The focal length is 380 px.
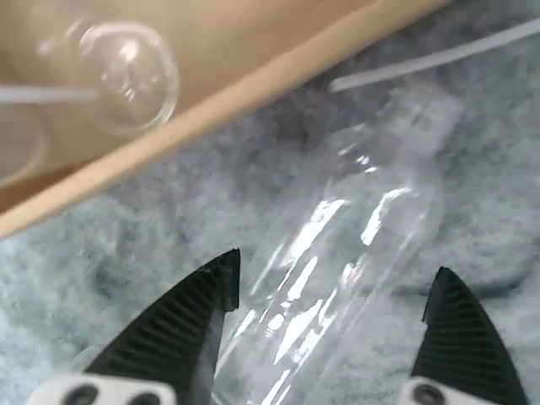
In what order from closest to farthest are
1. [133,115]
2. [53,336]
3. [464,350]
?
1. [464,350]
2. [133,115]
3. [53,336]

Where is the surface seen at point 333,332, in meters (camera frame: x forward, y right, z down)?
(0.153, 0.022, 0.052)

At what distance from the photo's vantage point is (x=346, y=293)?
14.7 cm

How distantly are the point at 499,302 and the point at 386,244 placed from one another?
1.74 inches

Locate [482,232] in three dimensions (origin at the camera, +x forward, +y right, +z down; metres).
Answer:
(0.130, 0.070, 0.010)

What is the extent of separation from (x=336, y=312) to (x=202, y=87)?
0.325 feet

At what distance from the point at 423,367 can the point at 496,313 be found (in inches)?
2.78

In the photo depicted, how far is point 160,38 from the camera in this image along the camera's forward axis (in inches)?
5.18

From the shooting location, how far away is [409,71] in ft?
0.393

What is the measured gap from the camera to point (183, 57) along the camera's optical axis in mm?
132

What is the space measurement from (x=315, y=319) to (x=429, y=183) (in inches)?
2.72

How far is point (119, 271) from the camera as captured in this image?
0.544 feet

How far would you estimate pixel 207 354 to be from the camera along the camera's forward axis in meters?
0.095

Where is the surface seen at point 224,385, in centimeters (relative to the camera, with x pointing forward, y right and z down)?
(17.3, -2.4, 8.2)

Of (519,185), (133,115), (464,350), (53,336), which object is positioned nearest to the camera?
(464,350)

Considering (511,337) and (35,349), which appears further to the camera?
(35,349)

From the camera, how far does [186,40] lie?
0.130 metres

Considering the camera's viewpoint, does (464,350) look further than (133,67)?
No

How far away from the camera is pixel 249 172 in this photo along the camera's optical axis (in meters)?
0.141

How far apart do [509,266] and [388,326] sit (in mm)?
48

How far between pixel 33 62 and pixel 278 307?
5.27 inches

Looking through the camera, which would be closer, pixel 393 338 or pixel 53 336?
pixel 393 338

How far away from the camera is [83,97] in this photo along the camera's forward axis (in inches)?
5.71
